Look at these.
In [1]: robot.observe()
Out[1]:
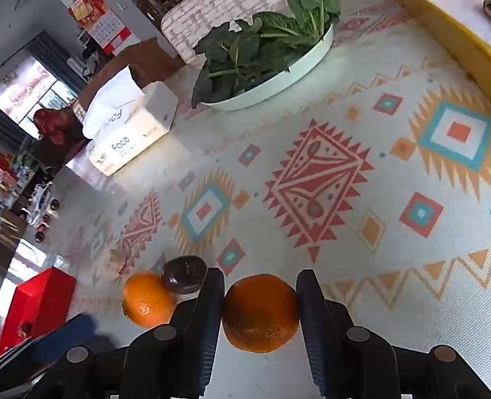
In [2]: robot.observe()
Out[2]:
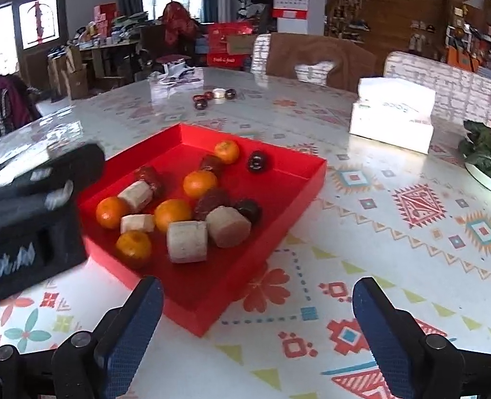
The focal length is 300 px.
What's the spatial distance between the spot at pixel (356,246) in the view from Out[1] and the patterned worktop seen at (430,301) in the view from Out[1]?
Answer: 1.8 inches.
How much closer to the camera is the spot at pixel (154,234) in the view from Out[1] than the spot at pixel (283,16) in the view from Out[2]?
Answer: 82.9 inches.
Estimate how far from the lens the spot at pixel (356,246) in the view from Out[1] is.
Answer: 5.2 inches.
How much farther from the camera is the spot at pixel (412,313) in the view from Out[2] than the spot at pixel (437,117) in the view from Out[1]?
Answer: 2.1 inches.
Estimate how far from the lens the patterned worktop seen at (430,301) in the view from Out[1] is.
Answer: 3.8 inches.
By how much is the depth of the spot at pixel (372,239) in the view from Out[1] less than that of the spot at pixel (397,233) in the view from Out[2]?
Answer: 5.6 inches.
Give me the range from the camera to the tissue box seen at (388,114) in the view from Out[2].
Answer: 16.4 inches.
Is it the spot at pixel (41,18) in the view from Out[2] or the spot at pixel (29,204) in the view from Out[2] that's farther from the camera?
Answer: The spot at pixel (41,18) in the view from Out[2].
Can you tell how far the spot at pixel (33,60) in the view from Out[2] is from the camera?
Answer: 138.0 inches.
